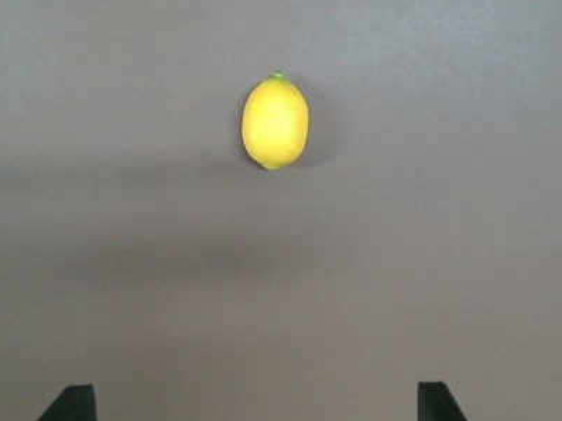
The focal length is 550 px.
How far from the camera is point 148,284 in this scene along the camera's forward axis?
0.625 metres

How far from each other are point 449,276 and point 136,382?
1.262 ft

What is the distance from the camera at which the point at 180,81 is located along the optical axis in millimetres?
570

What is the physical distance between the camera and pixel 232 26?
55.5 cm

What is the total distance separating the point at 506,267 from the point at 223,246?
31.5 centimetres

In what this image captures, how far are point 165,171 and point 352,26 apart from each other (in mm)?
249

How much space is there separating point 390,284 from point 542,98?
0.841ft

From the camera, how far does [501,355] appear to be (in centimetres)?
62.8

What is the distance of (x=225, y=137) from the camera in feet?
1.912

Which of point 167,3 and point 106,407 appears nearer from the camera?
point 167,3

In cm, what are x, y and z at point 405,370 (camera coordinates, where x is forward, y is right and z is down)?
(63.6, 14.5, 18.6)

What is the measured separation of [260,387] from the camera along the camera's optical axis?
0.648 meters

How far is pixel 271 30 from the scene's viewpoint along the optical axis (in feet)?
1.817

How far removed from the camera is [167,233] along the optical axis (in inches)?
24.04

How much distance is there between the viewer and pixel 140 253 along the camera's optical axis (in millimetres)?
618

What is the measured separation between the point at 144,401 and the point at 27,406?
14.4 centimetres

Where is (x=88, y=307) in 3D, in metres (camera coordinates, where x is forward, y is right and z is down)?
(0.636, -0.221, 0.111)

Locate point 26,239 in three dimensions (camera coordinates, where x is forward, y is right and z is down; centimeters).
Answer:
(62.0, -28.6, 3.2)

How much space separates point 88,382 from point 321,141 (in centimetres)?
39.5
